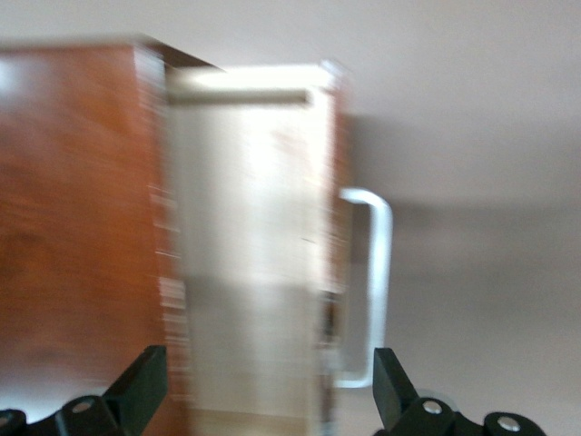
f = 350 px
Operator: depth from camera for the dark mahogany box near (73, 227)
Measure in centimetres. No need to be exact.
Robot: The dark mahogany box near (73, 227) appears at a camera distance of 23 cm.
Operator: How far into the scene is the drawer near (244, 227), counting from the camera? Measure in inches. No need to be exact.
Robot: In this image, the depth of the drawer near (244, 227) is roughly 11 in.
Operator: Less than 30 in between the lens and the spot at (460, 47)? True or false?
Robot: True.
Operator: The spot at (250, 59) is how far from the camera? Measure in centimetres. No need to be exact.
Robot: The spot at (250, 59) has a depth from the camera of 38 cm.
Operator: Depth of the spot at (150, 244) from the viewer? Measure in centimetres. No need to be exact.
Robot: Relative to the camera, the spot at (150, 244) sits at a depth of 22 cm.
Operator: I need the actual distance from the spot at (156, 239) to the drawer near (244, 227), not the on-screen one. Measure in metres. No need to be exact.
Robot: The estimated distance from the drawer near (244, 227) to the spot at (156, 239) is 0.08 m.
